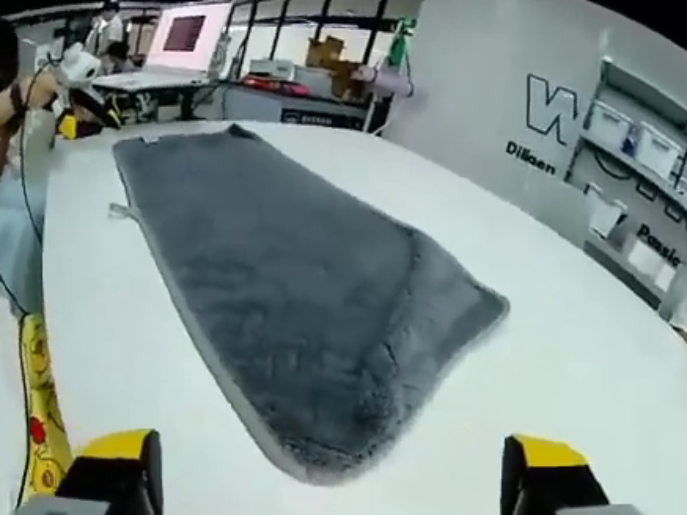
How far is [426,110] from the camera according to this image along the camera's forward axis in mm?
2663

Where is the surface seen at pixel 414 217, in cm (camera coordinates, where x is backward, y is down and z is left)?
(-56.7, -7.0, -12.3)

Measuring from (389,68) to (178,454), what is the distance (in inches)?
108.04

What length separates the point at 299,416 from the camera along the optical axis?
18.4cm

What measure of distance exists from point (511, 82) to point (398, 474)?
2890mm

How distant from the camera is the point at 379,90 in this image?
2378mm

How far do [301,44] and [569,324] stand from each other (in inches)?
197.56

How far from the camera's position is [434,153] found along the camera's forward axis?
2750mm

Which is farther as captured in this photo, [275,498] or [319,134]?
[319,134]

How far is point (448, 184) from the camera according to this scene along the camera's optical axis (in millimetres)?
924

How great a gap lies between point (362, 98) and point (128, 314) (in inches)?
118.38

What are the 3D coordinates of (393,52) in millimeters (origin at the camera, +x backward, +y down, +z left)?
(-2266, -1646, -408)

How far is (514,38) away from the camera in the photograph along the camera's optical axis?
79.39 inches

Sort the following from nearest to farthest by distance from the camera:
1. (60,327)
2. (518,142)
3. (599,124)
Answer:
(60,327), (599,124), (518,142)

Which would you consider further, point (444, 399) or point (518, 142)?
point (518, 142)

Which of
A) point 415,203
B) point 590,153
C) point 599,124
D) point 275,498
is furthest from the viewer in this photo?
point 590,153

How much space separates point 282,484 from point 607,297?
791 millimetres

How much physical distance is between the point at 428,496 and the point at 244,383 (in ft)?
0.452

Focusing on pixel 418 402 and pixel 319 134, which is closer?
pixel 418 402

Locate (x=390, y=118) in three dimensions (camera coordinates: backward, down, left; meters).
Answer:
(-2.863, -1.292, -0.439)

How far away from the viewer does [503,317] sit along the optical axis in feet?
1.174

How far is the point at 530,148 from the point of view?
2.264m

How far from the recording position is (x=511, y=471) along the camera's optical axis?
0.080 meters
